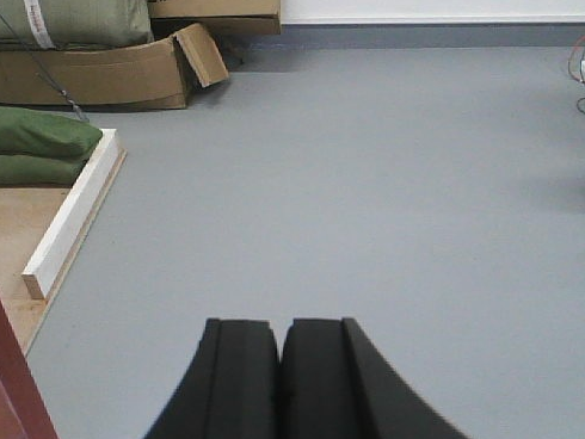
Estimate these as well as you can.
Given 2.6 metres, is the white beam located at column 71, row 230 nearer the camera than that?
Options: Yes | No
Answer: Yes
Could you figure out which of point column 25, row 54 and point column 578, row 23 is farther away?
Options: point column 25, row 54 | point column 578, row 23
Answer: point column 578, row 23
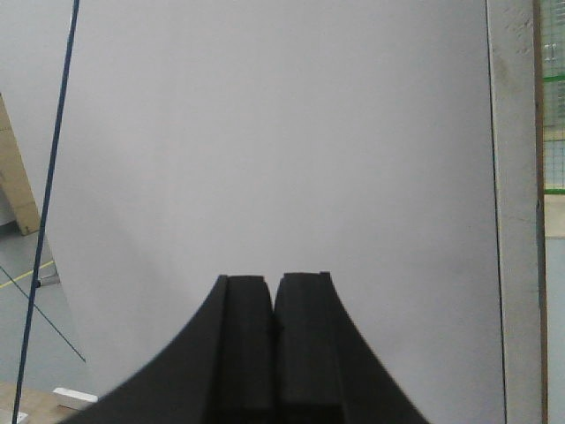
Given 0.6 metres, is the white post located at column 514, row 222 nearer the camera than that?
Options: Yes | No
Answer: Yes
